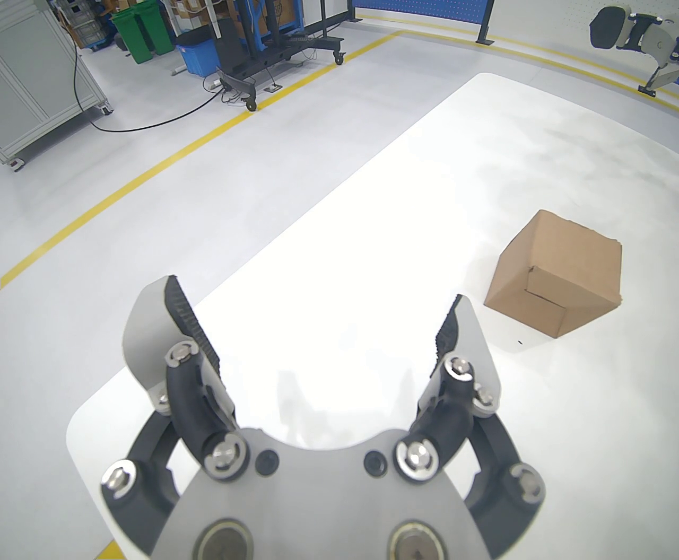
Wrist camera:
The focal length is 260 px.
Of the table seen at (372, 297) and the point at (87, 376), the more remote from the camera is the point at (87, 376).
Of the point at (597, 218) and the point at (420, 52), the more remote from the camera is the point at (420, 52).
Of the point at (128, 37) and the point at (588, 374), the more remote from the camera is the point at (128, 37).
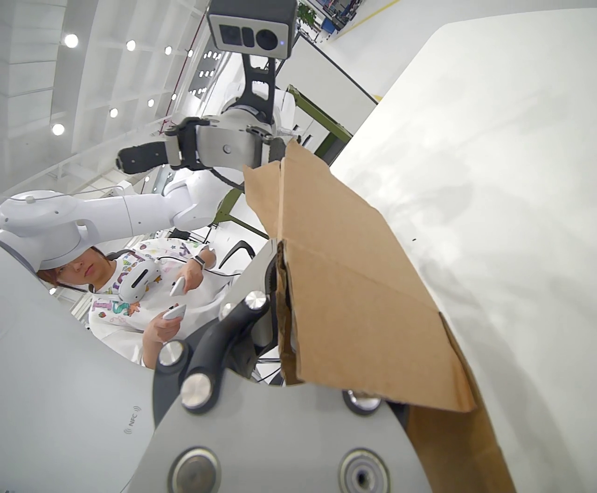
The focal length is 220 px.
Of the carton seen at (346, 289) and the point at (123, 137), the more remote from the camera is the point at (123, 137).
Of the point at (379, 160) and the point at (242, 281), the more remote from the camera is the point at (379, 160).
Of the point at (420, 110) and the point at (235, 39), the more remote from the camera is the point at (420, 110).
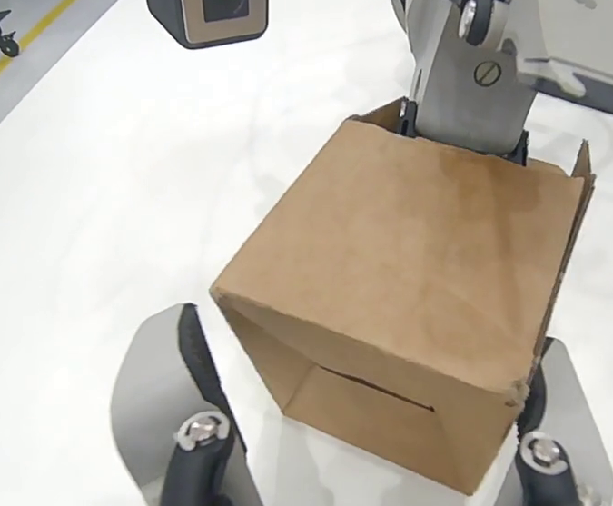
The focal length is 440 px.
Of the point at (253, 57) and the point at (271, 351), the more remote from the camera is the point at (253, 57).
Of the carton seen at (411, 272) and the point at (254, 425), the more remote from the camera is the point at (254, 425).
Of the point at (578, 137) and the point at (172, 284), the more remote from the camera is the point at (578, 137).
